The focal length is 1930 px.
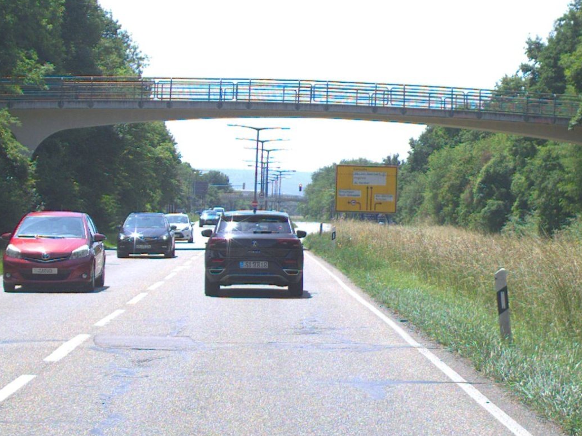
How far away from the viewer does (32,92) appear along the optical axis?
72629mm

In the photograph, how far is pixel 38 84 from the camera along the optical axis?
72821 millimetres

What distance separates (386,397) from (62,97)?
64.3 metres

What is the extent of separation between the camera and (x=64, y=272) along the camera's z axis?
36399 millimetres

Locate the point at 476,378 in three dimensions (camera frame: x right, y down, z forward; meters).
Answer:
(1.68, 1.44, 17.52)

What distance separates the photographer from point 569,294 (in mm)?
23468

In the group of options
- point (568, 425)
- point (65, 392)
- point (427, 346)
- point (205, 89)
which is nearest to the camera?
point (568, 425)

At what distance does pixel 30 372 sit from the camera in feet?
58.3

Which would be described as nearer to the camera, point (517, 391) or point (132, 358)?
point (517, 391)

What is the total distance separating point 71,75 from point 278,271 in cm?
4714

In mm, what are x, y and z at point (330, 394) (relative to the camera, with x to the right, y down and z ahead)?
(326, 1443, 15901)

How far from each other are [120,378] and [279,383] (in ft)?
4.82

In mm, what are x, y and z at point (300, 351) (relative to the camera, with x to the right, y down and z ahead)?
(100, 1418, 20641)

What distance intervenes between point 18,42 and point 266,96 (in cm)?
1412

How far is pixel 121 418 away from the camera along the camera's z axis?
45.9 ft

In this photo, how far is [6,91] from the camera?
6994 centimetres

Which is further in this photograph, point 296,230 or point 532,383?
point 296,230

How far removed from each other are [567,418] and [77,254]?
2327 cm

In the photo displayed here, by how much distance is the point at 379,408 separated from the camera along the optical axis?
14942 mm

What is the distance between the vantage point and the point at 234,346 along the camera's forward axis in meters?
21.3

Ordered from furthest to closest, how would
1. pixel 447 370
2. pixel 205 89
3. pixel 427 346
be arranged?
pixel 205 89 > pixel 427 346 > pixel 447 370

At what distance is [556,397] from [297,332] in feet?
30.2

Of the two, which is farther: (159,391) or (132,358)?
(132,358)
